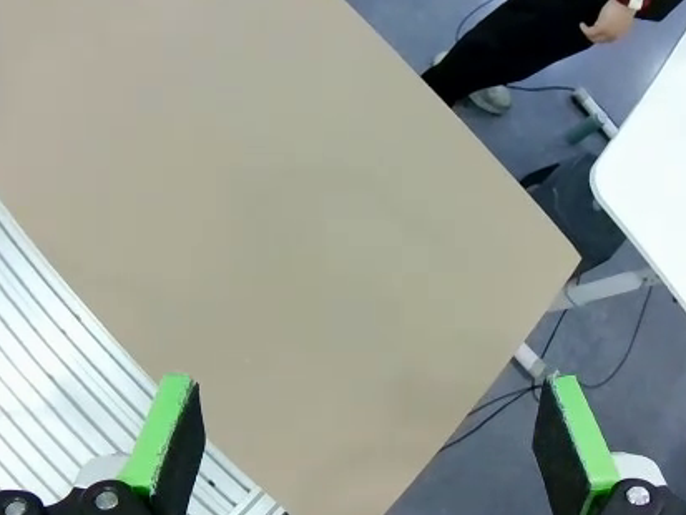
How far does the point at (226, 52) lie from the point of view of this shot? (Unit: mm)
approximately 826 mm

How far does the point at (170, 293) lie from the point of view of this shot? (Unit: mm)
approximately 735 mm

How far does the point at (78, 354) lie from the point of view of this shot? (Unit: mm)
approximately 811 mm

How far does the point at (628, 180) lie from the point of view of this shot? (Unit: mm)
approximately 1025 mm

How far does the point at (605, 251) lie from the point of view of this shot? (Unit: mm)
approximately 1537 mm

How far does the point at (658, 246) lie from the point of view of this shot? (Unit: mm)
approximately 1015 mm

